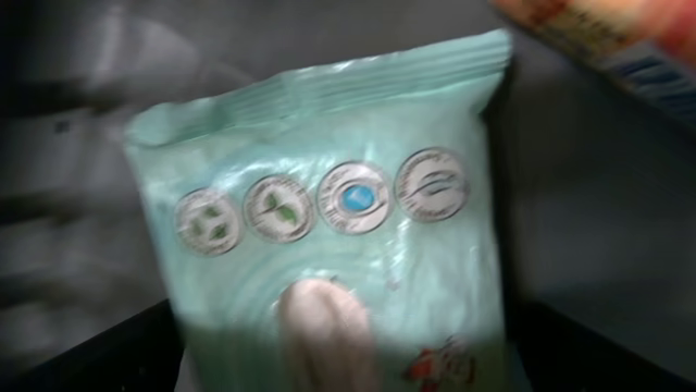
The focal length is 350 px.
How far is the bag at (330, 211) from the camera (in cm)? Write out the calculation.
Real size ≈ 7.5 cm
Endpoints: (146, 211), (491, 211)
Size in the image = 491 - 146 = 345 px
Distance = focal length * real size / size in the image = 350 * 7.5 / 345 = 7.6 cm
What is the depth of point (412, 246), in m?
0.07
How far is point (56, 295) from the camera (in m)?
0.11
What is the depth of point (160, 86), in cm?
8.9
